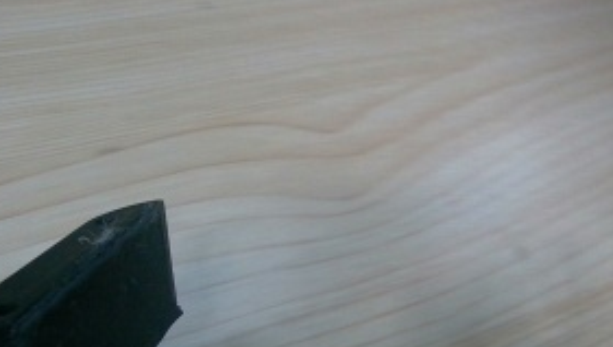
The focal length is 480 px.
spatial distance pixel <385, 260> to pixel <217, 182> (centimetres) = 5
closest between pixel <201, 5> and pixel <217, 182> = pixel <217, 182>
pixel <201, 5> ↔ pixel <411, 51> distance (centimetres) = 8
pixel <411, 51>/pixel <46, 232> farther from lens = pixel <411, 51>
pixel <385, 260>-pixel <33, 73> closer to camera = pixel <385, 260>
